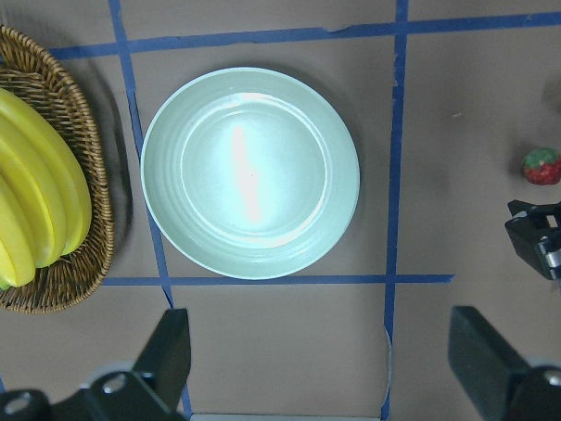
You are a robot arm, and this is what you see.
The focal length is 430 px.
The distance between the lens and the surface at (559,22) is 0.342 m.
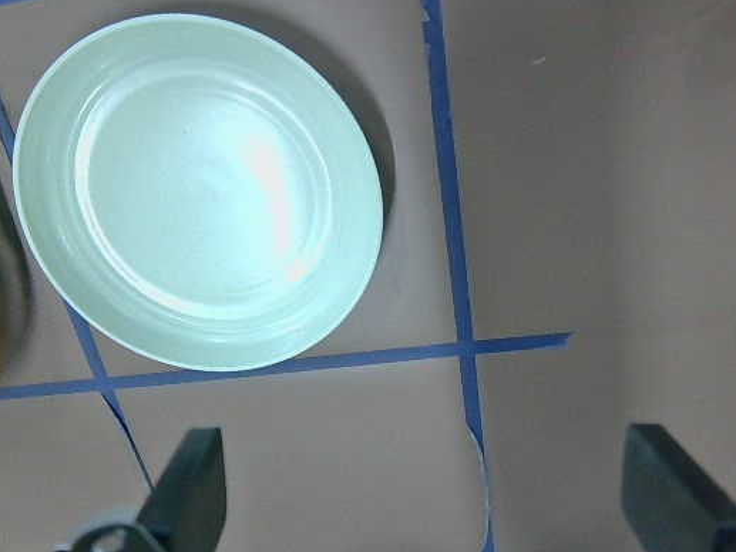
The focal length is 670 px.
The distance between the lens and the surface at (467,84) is 0.339 m.
